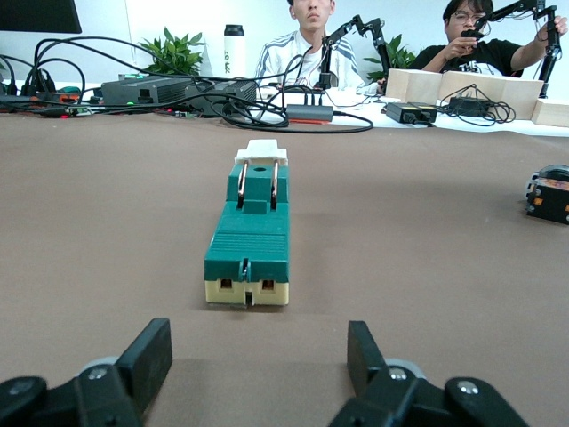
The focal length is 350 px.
Query: How far into the scene is the spot at 543,355, counting from the camera? No need to be exact.
Result: 16 cm, roughly.
Query: Can you tell how far the spot at 372,361 is from the camera? No need to be exact.
Result: Somewhere near 12 cm.
Query: The spot at 412,251 is less than 51 cm from camera, true? Return a boolean.
Result: true
Query: What is the depth separation between the spot at 92,165 and the spot at 59,103, the farther of the two? No need to be exact.
Result: 27 cm more distance.
